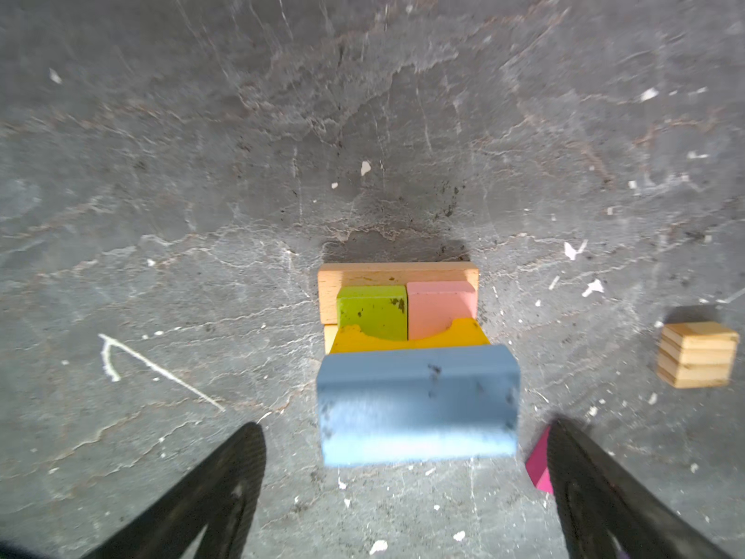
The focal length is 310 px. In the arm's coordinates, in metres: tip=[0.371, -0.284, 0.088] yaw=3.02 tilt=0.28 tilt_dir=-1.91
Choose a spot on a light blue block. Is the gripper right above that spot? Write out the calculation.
Light blue block: pixel (412, 404)
Going straight down, the gripper lands at: (404, 445)
Error right in the picture ≈ 0.003 m
Error up in the picture ≈ 0.012 m
Picture right, in the arm's axes = (cos(yaw), sin(yaw)) = (cos(3.02), sin(3.02)) = (-0.993, 0.121)
Picture up, in the arm's axes = (-sin(yaw), cos(yaw)) = (-0.121, -0.993)
Move = error right × picture right + error up × picture up = 0.003 × (-0.993, 0.121) + 0.012 × (-0.121, -0.993) = (-0.004, -0.012) m
Goal = tip + move = (0.371, -0.284) + (-0.004, -0.012) = (0.367, -0.296) m
Length of the move = √((-0.004)² + (-0.012)²) = 0.013 m
Lined up (within 0.02 m)? 0.013 < 0.02, so yes
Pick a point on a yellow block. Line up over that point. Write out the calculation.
Yellow block: pixel (465, 332)
Going straight down, the gripper lands at: (404, 445)
Error right in the picture ≈ 0.026 m
Error up in the picture ≈ 0.020 m
Picture right, in the arm's axes = (cos(yaw), sin(yaw)) = (cos(3.02), sin(3.02)) = (-0.993, 0.121)
Picture up, in the arm's axes = (-sin(yaw), cos(yaw)) = (-0.121, -0.993)
Move = error right × picture right + error up × picture up = 0.026 × (-0.993, 0.121) + 0.020 × (-0.121, -0.993) = (-0.028, -0.017) m
Goal = tip + move = (0.371, -0.284) + (-0.028, -0.017) = (0.343, -0.301) m
Length of the move = √((-0.028)² + (-0.017)²) = 0.033 m
Lined up to begin with (within 0.02 m)? 0.033 ≥ 0.02, so no
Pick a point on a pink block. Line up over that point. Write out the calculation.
Pink block: pixel (440, 301)
Going straight down, the gripper lands at: (404, 445)
Error right in the picture ≈ 0.019 m
Error up in the picture ≈ 0.028 m
Picture right, in the arm's axes = (cos(yaw), sin(yaw)) = (cos(3.02), sin(3.02)) = (-0.993, 0.121)
Picture up, in the arm's axes = (-sin(yaw), cos(yaw)) = (-0.121, -0.993)
Move = error right × picture right + error up × picture up = 0.019 × (-0.993, 0.121) + 0.028 × (-0.121, -0.993) = (-0.022, -0.026) m
Goal = tip + move = (0.371, -0.284) + (-0.022, -0.026) = (0.349, -0.310) m
Length of the move = √((-0.022)² + (-0.026)²) = 0.034 m
Lined up to begin with (within 0.02 m)? 0.034 ≥ 0.02, so no
